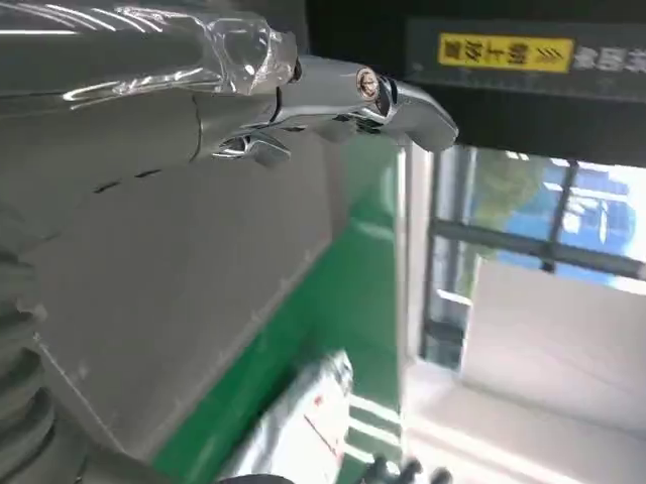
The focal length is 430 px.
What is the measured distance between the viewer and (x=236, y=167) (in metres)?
0.325

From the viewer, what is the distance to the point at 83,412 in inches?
9.33

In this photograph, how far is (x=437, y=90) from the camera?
1.053 ft

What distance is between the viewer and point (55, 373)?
0.218 metres
